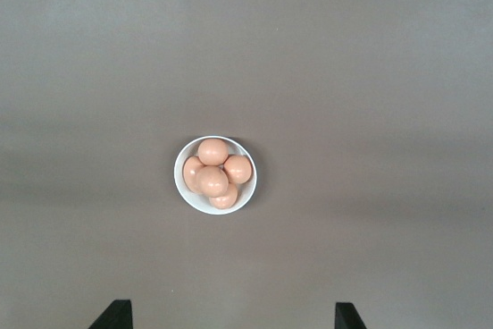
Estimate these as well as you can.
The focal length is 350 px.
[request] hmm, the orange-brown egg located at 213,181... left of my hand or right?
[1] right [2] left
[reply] 2
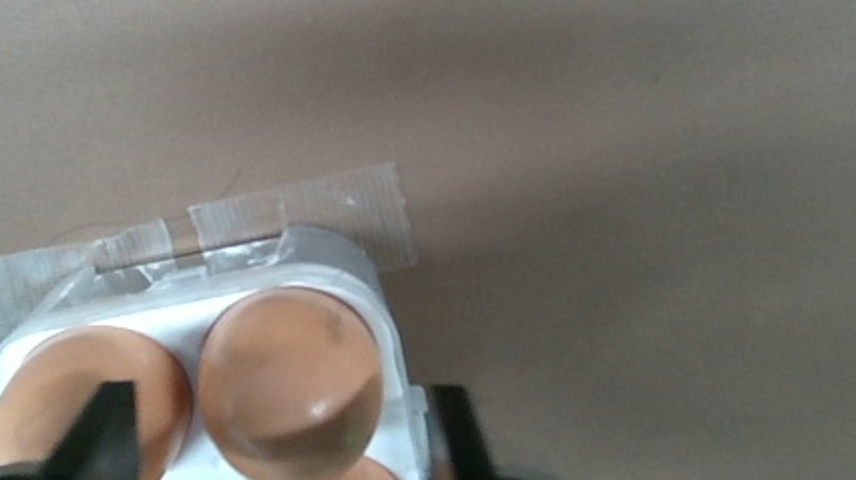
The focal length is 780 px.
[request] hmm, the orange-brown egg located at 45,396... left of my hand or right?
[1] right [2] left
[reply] 2
